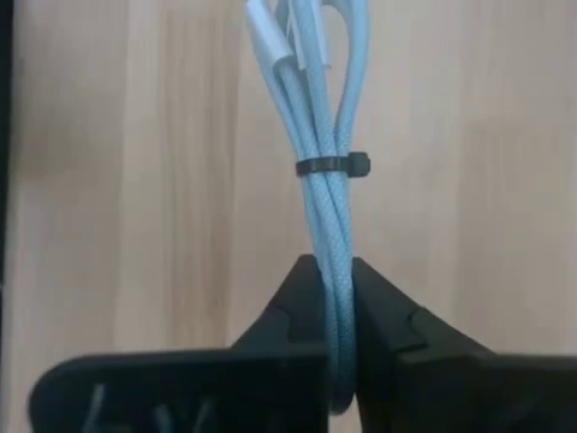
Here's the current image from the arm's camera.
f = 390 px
Looking through the camera, the surface at (x=134, y=290) is about 6.1 inches away.
Along the camera's viewing axis, the surface at (x=241, y=21) is 6.2 inches out.
The z-distance from the camera to the surface at (x=561, y=75) is 6.3 inches.
